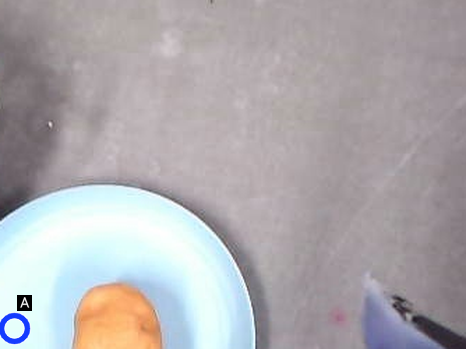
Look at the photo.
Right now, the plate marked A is 12 inches from the gripper tips.
